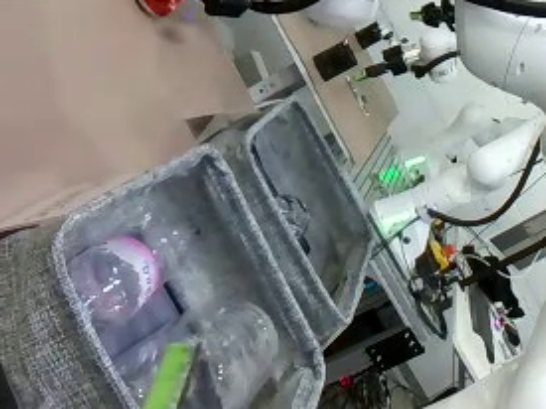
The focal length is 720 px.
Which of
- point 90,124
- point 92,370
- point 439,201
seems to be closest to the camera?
point 92,370

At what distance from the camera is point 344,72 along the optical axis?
206.3 cm

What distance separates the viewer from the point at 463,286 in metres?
2.211

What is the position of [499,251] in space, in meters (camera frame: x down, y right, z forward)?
(0.192, 0.889, 2.751)

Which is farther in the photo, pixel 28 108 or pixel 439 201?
pixel 439 201

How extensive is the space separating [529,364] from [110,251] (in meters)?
0.535

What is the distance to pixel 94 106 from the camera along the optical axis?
2.106ft

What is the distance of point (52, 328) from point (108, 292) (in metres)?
0.134

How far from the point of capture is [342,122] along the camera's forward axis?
1.966m

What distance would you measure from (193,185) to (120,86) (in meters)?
0.172

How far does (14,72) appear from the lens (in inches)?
21.70

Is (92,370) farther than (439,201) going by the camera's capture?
No

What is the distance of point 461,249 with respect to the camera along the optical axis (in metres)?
2.393

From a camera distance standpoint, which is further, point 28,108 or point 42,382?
point 28,108

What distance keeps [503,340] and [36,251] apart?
2.297 metres

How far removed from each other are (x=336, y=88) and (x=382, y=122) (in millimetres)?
443

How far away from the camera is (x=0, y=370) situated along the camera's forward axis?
33.9 cm

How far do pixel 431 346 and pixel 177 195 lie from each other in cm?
150.1

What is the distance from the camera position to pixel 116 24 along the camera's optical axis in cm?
74.4

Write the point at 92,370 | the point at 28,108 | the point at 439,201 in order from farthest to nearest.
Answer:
the point at 439,201 → the point at 28,108 → the point at 92,370

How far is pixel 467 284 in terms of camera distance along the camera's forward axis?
2240 mm

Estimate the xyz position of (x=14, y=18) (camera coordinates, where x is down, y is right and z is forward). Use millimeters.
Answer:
(-154, -225, 580)

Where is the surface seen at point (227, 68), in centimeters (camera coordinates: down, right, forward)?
(-18.7, -6.6, 99.0)
